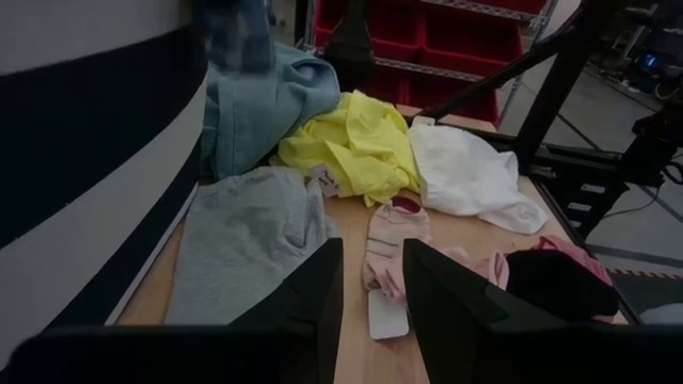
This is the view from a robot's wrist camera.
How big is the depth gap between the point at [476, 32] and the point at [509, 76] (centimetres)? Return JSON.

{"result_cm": 135.3}

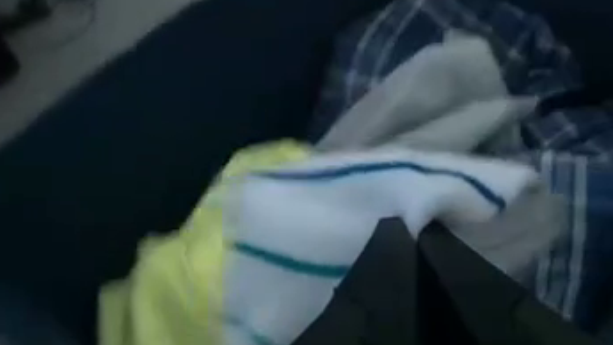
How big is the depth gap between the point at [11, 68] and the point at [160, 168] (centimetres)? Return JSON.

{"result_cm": 165.7}

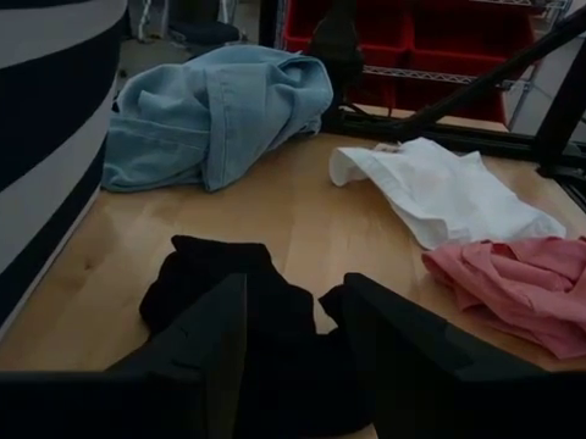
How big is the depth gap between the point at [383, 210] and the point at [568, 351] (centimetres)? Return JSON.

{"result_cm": 16.6}

